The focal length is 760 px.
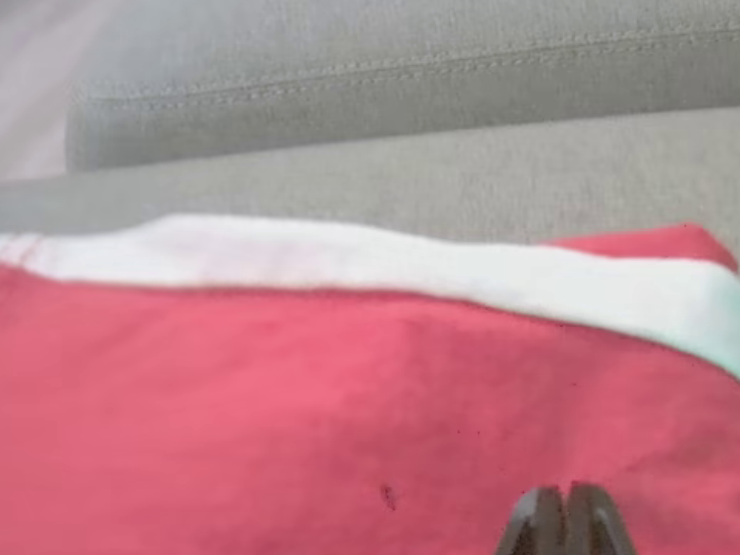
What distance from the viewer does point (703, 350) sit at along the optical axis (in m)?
0.11

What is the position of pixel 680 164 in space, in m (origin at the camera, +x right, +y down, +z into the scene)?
(0.089, -0.034, 0.218)

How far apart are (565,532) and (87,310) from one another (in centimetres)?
9.7

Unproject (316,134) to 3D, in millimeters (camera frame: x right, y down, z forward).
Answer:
(-25, -72, 440)

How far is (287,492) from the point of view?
105 millimetres

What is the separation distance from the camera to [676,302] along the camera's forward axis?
0.368 feet

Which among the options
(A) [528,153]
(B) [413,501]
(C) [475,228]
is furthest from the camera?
(A) [528,153]

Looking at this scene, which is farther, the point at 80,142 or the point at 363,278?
the point at 80,142

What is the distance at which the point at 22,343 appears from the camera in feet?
0.48

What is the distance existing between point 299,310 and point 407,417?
0.106 ft

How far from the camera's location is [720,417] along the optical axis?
99 mm

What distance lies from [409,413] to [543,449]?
0.02 m

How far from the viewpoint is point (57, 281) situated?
15.6 cm

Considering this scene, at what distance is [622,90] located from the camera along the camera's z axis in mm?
405

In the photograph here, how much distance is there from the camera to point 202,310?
5.55 inches

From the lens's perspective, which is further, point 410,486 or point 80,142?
point 80,142

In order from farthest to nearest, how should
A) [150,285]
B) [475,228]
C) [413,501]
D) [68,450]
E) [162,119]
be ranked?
[162,119]
[475,228]
[150,285]
[68,450]
[413,501]

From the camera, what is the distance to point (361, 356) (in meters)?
0.12

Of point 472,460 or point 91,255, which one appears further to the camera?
point 91,255

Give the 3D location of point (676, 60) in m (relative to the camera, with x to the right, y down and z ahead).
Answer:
(0.157, -0.113, 0.399)

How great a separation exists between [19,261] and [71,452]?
53 mm
